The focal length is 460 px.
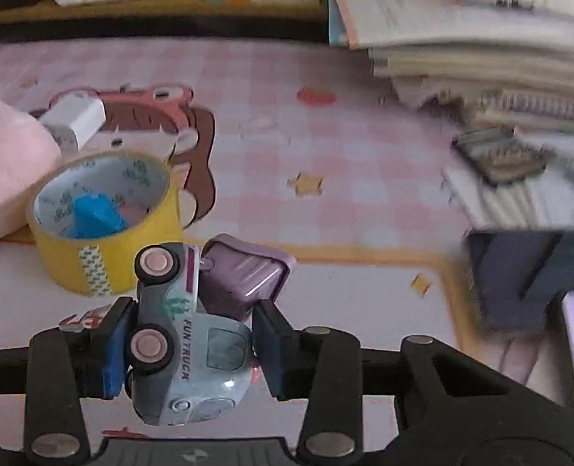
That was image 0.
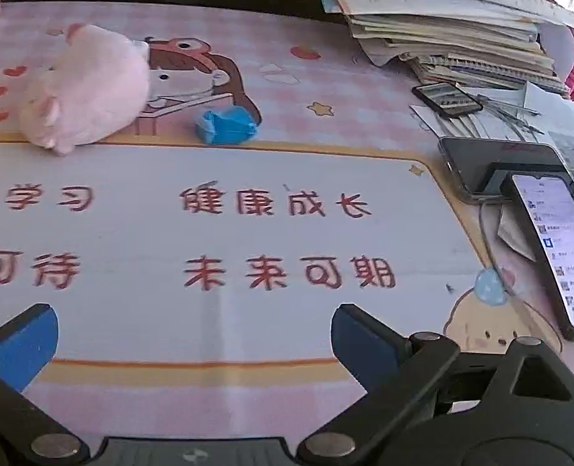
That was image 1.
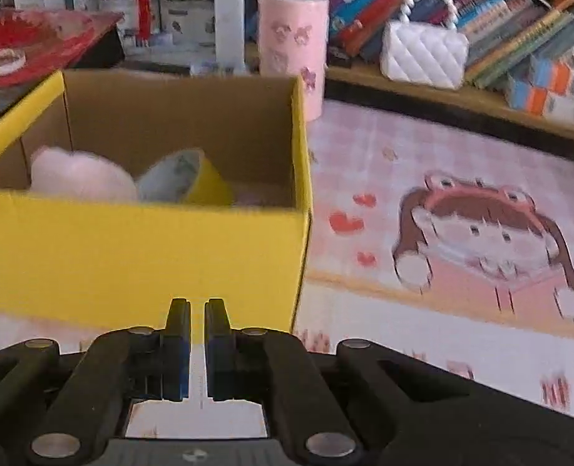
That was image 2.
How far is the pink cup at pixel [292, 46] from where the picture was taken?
Close to 535 mm.

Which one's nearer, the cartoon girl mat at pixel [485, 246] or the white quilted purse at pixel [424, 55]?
Pretty sure it's the cartoon girl mat.

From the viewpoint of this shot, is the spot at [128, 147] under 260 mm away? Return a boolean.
False

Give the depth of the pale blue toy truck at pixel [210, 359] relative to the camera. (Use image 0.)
About 120 mm.

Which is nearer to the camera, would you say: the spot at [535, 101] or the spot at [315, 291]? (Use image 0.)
the spot at [315, 291]

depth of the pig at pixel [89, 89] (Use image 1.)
That's 298 mm.

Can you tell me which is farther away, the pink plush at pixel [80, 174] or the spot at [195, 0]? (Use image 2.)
I think the spot at [195, 0].

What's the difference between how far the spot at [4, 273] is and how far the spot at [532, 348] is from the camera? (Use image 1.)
The spot at [4, 273] is farther by 151 mm.

